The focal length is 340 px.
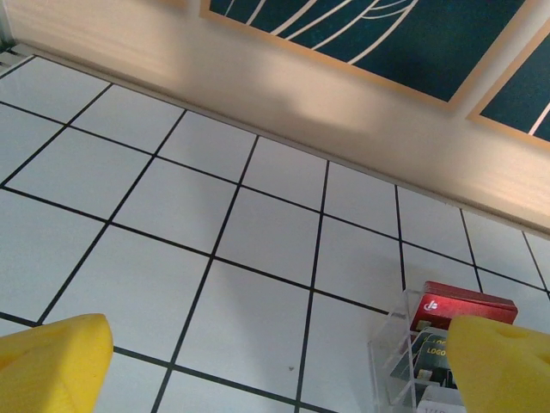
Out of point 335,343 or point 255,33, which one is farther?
point 255,33

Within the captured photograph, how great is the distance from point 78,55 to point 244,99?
232 mm

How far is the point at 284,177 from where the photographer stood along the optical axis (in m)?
0.412

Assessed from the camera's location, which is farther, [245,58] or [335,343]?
[245,58]

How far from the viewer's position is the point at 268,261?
13.05 inches

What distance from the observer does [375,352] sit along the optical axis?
0.972ft

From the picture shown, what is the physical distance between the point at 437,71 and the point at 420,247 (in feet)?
0.675

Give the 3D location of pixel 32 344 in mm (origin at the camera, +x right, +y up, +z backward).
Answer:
(-52, -29, -73)

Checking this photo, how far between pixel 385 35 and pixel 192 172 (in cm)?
26.4

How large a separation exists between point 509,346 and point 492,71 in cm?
41.1

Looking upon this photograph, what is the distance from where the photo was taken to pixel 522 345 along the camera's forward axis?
73mm

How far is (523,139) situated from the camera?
42.9 cm

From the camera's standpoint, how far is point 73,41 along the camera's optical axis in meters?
0.443

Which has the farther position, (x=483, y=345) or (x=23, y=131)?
(x=23, y=131)

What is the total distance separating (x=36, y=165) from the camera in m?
0.326

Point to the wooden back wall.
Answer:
[257, 77]

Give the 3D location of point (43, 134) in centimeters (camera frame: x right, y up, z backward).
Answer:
(-24.0, 7.7, -35.2)

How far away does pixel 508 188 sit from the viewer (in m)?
0.481
